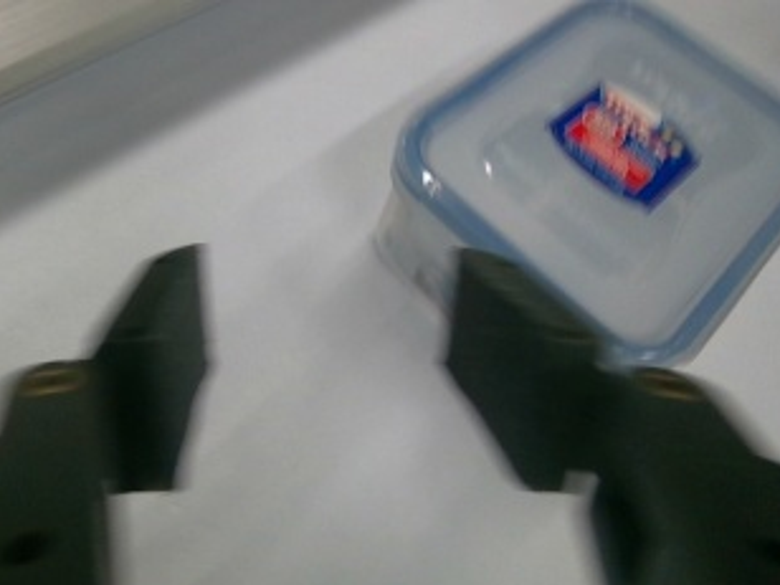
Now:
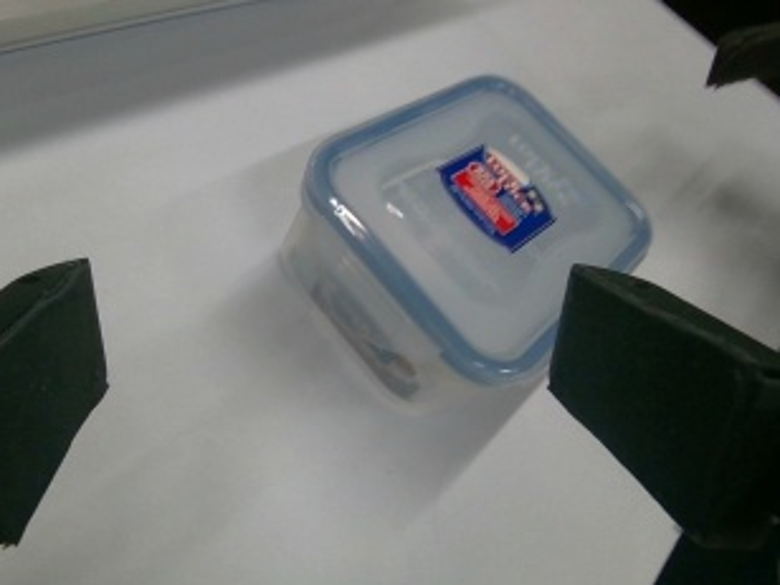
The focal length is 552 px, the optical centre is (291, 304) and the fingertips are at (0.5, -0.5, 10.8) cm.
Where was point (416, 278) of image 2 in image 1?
[533, 258]
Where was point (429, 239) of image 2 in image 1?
[546, 212]
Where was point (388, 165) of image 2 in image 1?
[488, 129]
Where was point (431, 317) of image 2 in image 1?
[557, 302]
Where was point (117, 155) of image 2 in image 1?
[194, 157]
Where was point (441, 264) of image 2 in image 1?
[564, 240]
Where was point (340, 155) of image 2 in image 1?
[432, 128]
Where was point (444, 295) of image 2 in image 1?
[570, 273]
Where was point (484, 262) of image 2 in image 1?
[615, 229]
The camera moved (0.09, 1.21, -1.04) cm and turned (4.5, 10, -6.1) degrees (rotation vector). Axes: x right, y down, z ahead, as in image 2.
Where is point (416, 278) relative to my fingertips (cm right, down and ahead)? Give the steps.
Same point in image 1: (533, 258)
Lens distortion: small
Without the rotation = (533, 258) rotated by (-4.5, -10, 6.1) degrees = (426, 322)
Parallax in y = 322 - 278 = 44 px
Pixels from centre = 322 - 304 = 18 px
Depth = (focal length * move down - pixels from centre * move ahead) / parallax = (552 * 1.21 - 18 * (-1.04)) / 44 = (667.92 - (-18.72)) / 44 = 686.64 / 44 = 15.6 cm
Right of the camera = (x - centre x) * depth / focal length = (416 - 291) * 15.6 / 552 = 3.5 cm
Down from the camera = (y - centre y) * depth / focal length = (278 - 304) * 15.6 / 552 = -0.7 cm
From the fingertips = (right, down, depth) - fingertips = (3.5, -0.7, 15.6) - (0.5, -0.5, 10.8) = (3.0, -0.2, 4.8) cm
If I closed now, would that point be between the fingertips? no
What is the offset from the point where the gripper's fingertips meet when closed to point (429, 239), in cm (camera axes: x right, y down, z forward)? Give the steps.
Same point in image 1: (546, 212)
Lens distortion: small
Without the rotation = (546, 212) rotated by (-4.5, -10, 6.1) degrees = (441, 281)
Parallax in y = 281 - 239 = 42 px
Pixels from centre = 281 - 304 = -23 px
Depth = (focal length * move down - pixels from centre * move ahead) / parallax = (552 * 1.21 - (-23) * (-1.04)) / 42 = (667.92 - 23.92) / 42 = 644 / 42 = 15.3 cm
Right of the camera = (x - centre x) * depth / focal length = (429 - 291) * 15.3 / 552 = 3.8 cm
Down from the camera = (y - centre y) * depth / focal length = (239 - 304) * 15.3 / 552 = -1.8 cm
From the fingertips = (right, down, depth) - fingertips = (3.8, -1.8, 15.3) - (0.5, -0.5, 10.8) = (3.3, -1.3, 4.5) cm
If I closed now, would that point be between the fingertips? no
